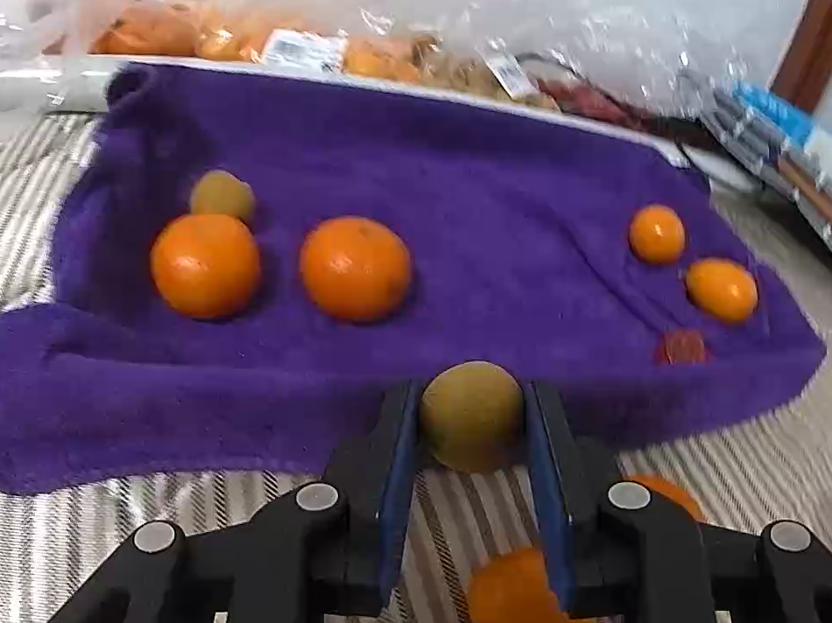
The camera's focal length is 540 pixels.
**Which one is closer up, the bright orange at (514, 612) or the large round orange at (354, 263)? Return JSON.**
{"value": "bright orange"}

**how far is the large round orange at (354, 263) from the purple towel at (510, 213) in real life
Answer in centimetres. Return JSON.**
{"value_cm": 12.9}

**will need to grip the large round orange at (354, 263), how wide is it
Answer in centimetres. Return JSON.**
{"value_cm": 4.1}

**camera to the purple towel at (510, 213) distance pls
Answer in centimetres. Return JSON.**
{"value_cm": 29.6}

